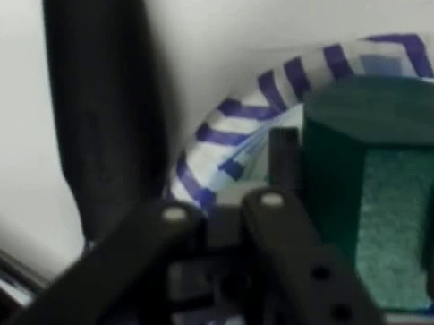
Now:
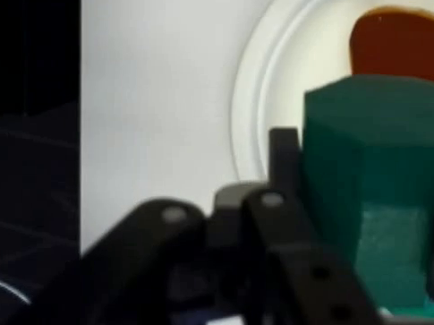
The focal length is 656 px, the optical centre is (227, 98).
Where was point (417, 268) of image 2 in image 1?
moved
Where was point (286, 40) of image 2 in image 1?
out of view
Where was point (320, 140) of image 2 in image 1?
moved
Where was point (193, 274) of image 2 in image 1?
on the gripper
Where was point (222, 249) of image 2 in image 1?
on the gripper
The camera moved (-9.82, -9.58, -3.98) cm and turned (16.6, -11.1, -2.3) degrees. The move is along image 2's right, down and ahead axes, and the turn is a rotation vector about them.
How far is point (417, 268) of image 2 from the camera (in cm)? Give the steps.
Match in image 1: it moved, so can't triangulate
Estimated depth ≈ 13.0 cm
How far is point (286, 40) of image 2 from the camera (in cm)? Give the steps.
Match in image 1: out of view, so can't triangulate
Estimated depth ≈ 24.6 cm
